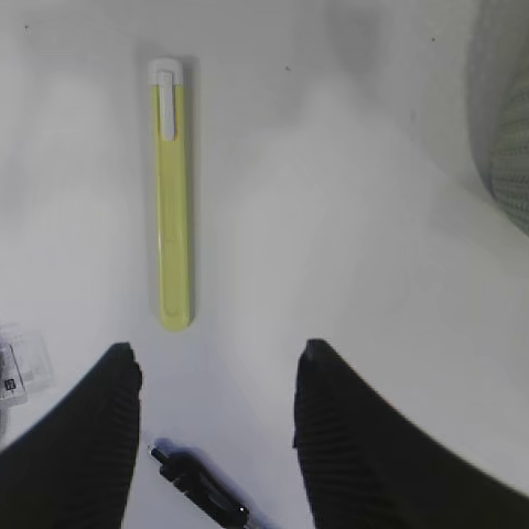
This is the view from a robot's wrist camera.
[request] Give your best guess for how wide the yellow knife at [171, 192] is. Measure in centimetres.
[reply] 1.6 centimeters
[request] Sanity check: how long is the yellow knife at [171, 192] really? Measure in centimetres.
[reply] 12.7 centimeters
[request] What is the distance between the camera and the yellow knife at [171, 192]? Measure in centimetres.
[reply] 25.1 centimeters
